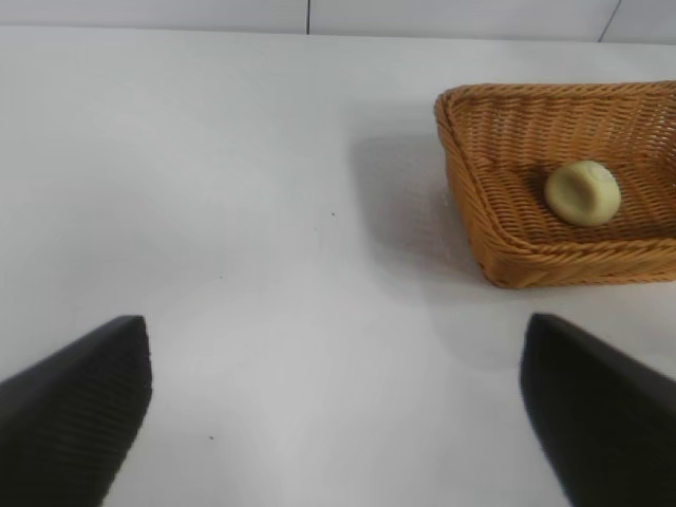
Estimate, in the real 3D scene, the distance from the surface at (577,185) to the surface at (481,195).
approx 12.6 centimetres
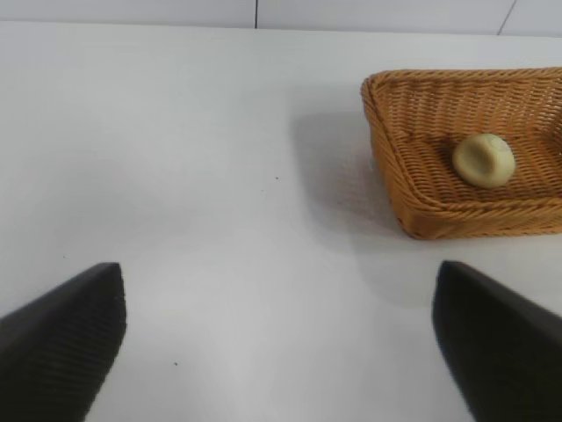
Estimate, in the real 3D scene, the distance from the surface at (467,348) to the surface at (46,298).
approx 9.5 centimetres
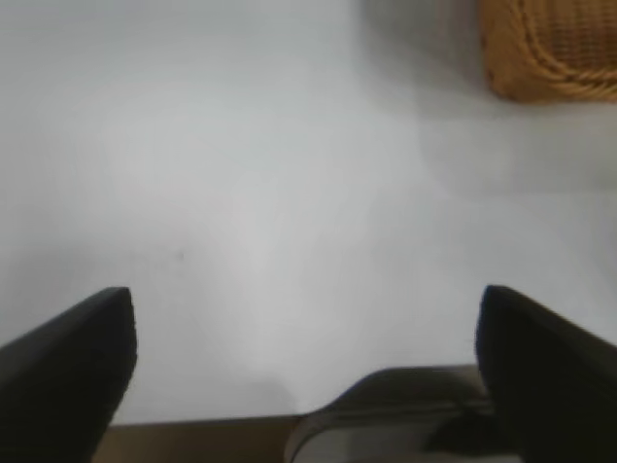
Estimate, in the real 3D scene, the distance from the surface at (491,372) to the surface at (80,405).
approx 8.9 centimetres
